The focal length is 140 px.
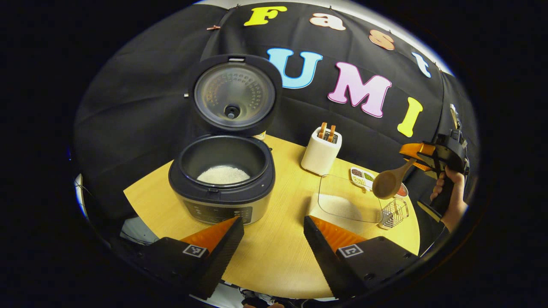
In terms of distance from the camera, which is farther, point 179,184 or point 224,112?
point 224,112

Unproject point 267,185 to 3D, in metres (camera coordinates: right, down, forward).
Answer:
(-0.011, 0.060, 0.244)

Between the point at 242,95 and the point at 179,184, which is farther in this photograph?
the point at 242,95

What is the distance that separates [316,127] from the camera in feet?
2.427

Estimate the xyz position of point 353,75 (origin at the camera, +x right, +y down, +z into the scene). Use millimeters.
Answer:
(444, -516, 531)

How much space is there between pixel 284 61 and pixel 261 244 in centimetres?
93.1

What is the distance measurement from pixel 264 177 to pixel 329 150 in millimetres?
312

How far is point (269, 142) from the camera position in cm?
71.9

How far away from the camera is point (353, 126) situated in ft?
2.195

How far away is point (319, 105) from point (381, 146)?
482mm

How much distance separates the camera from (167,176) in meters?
0.361

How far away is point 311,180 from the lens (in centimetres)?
50.2

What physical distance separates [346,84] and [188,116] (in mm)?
1080

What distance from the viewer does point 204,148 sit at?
1.087 ft

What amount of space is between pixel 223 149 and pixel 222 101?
154 millimetres

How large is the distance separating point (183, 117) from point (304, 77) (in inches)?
33.62

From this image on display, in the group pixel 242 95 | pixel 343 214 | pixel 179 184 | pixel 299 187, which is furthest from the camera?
pixel 299 187

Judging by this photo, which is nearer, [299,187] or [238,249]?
[238,249]

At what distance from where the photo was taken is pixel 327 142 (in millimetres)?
469

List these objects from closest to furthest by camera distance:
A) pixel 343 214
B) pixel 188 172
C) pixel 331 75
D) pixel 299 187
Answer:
1. pixel 188 172
2. pixel 343 214
3. pixel 299 187
4. pixel 331 75

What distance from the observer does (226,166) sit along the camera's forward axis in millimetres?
395

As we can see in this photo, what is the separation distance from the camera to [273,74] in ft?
0.786

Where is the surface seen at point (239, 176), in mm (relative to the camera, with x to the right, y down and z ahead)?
(-97, 63, 374)
